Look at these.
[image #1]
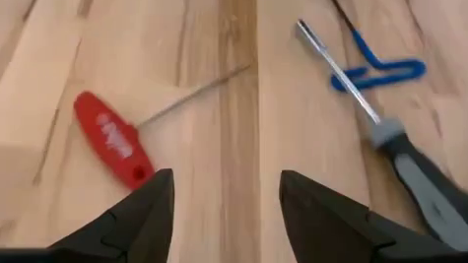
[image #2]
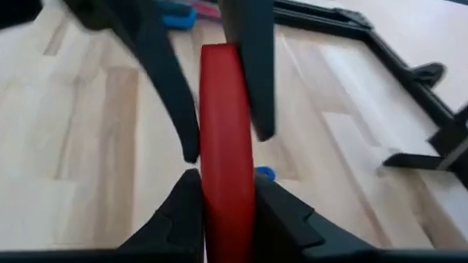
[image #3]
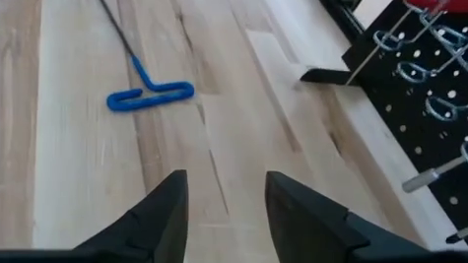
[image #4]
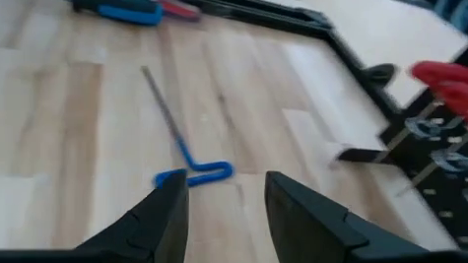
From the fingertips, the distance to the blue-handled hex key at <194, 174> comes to 18.7 centimeters.
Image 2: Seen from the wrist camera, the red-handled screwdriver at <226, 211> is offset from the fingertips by 0.4 centimeters left.
